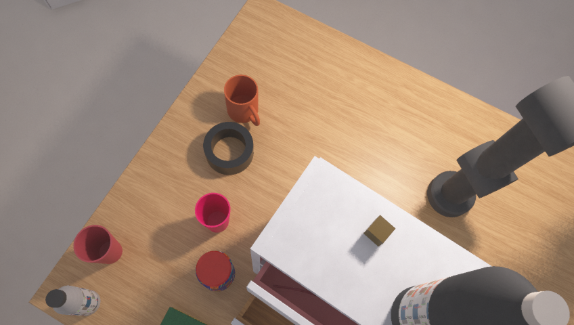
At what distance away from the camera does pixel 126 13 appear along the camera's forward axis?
6.826 feet

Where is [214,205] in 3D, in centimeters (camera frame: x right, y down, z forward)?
(-15.4, 9.1, 96.1)

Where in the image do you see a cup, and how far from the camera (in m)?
[97, 246], 0.942 m

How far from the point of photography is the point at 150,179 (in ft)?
3.34

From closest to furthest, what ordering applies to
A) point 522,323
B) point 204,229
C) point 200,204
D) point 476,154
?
point 522,323 < point 476,154 < point 200,204 < point 204,229

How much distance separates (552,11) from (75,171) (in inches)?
90.77

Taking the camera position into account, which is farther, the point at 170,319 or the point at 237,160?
the point at 237,160

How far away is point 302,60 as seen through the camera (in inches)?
44.98

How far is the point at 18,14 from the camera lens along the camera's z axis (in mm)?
2049

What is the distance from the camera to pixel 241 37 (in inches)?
45.51

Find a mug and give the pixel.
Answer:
(242, 94)

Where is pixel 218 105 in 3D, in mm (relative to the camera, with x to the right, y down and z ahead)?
(-163, -135, 1088)

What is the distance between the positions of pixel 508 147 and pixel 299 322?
0.42 metres

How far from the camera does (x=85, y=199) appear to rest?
1.78 meters

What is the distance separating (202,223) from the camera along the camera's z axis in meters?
0.88

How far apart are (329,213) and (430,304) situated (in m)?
0.23

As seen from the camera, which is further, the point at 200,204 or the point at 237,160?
the point at 237,160

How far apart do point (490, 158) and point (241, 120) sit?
0.54 m

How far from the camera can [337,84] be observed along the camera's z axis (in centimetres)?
112.5

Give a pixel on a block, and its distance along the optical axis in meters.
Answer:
(379, 231), 0.662 meters
